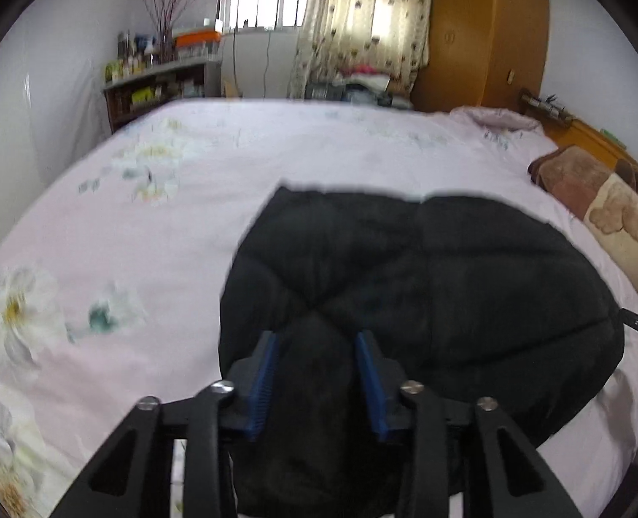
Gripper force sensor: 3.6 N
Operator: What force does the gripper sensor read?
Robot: The gripper force sensor reads 3.6 N.
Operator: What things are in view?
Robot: In view are a gripper, a black quilted item, a bed with a floral sheet, a brown blanket, a cluttered shelf, a wooden cabinet, a curtain and a window.
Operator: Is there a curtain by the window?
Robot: Yes, there is.
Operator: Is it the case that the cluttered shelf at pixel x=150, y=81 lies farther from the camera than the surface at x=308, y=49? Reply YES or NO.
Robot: NO
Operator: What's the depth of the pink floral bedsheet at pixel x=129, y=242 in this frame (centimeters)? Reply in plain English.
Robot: The pink floral bedsheet at pixel x=129, y=242 sits about 23.6 centimeters away.
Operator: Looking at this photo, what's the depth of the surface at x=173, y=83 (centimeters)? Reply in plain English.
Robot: Roughly 117.0 centimeters from the viewpoint.
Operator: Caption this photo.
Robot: A robot gripper reaches over a black quilted item lying on a floral bed.
